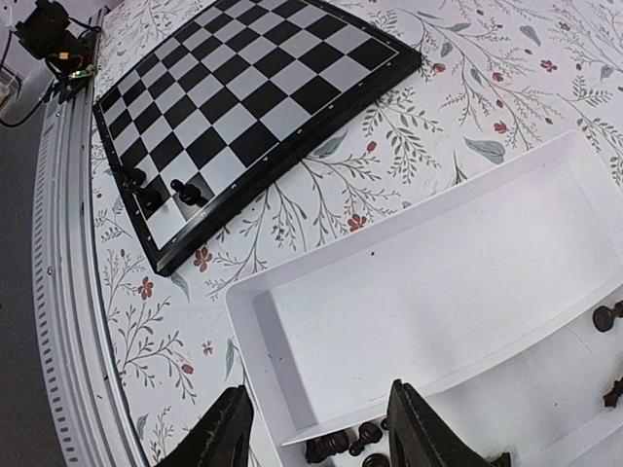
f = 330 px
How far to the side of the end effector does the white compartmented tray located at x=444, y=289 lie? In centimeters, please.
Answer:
Right 8 centimeters
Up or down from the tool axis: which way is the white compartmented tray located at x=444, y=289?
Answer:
Down
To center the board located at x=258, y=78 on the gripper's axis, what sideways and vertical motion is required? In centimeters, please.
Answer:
Left 5 centimeters; up 9 centimeters
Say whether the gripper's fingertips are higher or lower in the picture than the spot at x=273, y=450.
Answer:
Higher
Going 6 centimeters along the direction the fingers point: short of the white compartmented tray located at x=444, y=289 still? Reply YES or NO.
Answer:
YES
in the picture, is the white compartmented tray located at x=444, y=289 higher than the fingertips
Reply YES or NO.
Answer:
YES
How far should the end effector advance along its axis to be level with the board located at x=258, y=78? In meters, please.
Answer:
0.24 meters
